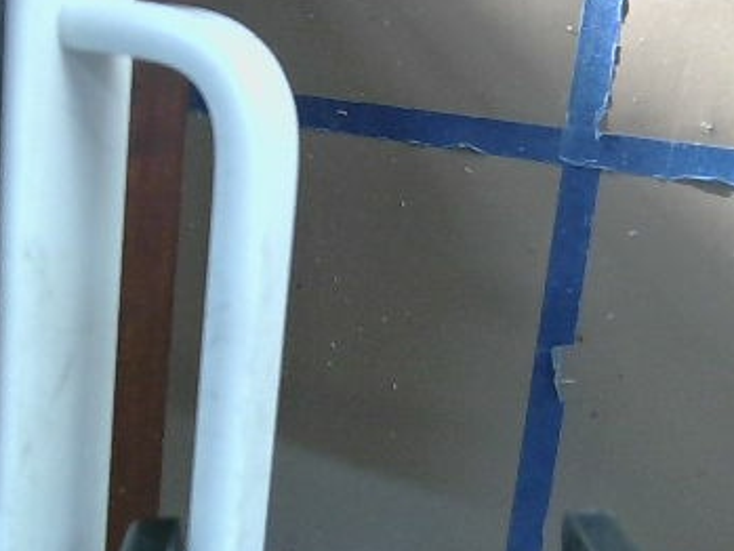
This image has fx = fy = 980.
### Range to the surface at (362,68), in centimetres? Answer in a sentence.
Relative to the camera, the surface at (362,68) sits at a depth of 27.8 cm.

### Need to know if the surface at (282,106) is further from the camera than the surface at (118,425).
No

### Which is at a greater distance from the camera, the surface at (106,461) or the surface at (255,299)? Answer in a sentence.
Comparing the surface at (255,299) and the surface at (106,461), the more distant object is the surface at (106,461).

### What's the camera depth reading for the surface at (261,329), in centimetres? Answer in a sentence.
The range from the camera to the surface at (261,329) is 12.7 cm.

